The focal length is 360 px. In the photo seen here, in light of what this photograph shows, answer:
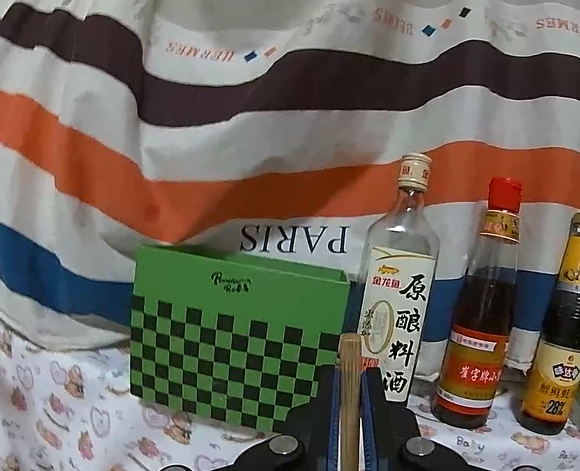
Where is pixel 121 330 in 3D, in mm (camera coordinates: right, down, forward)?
(-199, 102, 367)

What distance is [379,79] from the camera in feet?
1.190

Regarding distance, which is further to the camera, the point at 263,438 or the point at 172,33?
the point at 172,33

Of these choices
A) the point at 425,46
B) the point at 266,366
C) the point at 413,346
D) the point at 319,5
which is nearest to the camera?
the point at 266,366

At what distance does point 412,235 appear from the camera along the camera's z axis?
0.999ft

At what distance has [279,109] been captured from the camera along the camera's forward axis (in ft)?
1.060

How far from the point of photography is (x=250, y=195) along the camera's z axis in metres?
0.362

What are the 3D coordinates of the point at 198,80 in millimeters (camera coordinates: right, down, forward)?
(-112, -183, 383)

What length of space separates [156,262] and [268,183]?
0.466ft

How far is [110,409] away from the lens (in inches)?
11.56

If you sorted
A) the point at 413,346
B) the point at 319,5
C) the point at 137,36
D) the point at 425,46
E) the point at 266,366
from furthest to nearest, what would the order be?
the point at 425,46, the point at 137,36, the point at 319,5, the point at 413,346, the point at 266,366

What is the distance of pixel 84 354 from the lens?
33.0 centimetres

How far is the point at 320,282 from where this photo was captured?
25.3cm

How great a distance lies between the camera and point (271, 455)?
0.063 meters

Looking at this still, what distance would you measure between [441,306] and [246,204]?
0.739ft

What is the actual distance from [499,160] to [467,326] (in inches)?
7.64

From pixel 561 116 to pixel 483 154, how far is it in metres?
0.113

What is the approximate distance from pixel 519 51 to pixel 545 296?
0.304 m

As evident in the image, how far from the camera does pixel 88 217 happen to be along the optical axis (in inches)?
13.05

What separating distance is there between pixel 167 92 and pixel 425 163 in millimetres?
297

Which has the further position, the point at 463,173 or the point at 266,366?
the point at 463,173

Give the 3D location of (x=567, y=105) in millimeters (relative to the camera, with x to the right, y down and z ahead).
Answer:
(299, -163, 289)
